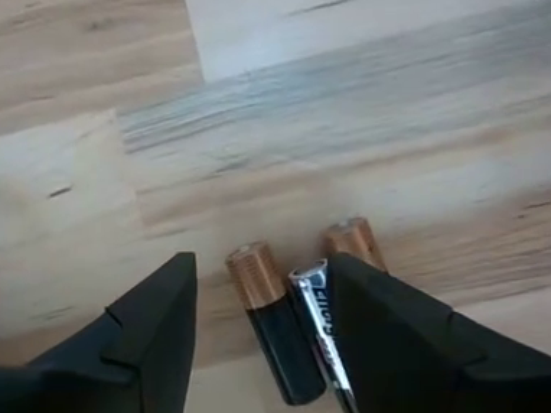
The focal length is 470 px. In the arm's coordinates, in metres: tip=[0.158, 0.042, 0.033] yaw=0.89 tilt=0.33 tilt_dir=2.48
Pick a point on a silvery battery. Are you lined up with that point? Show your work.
Silvery battery: pixel (306, 277)
Where the gripper would land: (253, 260)
Gap right in the picture ≈ 0.016 m
Gap up in the picture ≈ -0.005 m
Picture right, in the arm's axes = (cos(yaw), sin(yaw)) = (cos(0.89), sin(0.89)) = (0.629, 0.777)
Picture up, in the arm's axes = (-sin(yaw), cos(yaw)) = (-0.777, 0.629)
Move = gap right * picture right + gap up * picture up = 0.016 * (0.629, 0.777) + (-0.005) * (-0.777, 0.629) = (0.014, 0.009) m
New position = tip + move = (0.158, 0.042) + (0.014, 0.009) = (0.172, 0.051) m
Length of the move = sqrt(0.014^2 + 0.009^2) = 0.017 m
Lined up (within 0.02 m)? 0.017 < 0.02, so yes
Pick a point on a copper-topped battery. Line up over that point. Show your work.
Copper-topped battery: pixel (348, 236)
Where the gripper would land: (253, 260)
Gap right in the picture ≈ 0.027 m
Gap up in the picture ≈ 0.008 m
Picture right, in the arm's axes = (cos(yaw), sin(yaw)) = (cos(0.89), sin(0.89)) = (0.629, 0.777)
Picture up, in the arm's axes = (-sin(yaw), cos(yaw)) = (-0.777, 0.629)
Move = gap right * picture right + gap up * picture up = 0.027 * (0.629, 0.777) + 0.008 * (-0.777, 0.629) = (0.011, 0.026) m
New position = tip + move = (0.158, 0.042) + (0.011, 0.026) = (0.169, 0.068) m
Length of the move = sqrt(0.011^2 + 0.026^2) = 0.028 m
Lined up before moving (within 0.02 m)? 0.028 >= 0.02, so no
